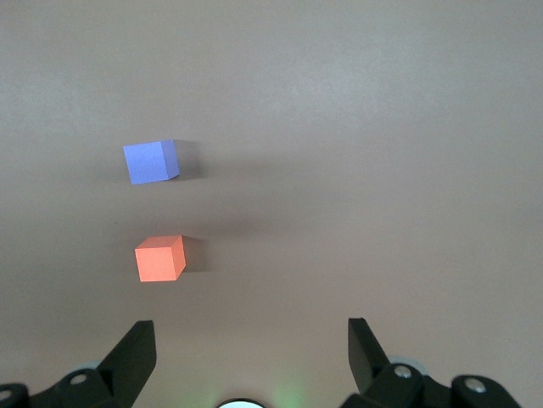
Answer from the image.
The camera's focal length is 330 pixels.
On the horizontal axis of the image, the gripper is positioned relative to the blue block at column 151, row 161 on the right.
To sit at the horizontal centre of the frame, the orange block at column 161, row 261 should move right.
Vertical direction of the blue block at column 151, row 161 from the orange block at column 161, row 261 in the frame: up
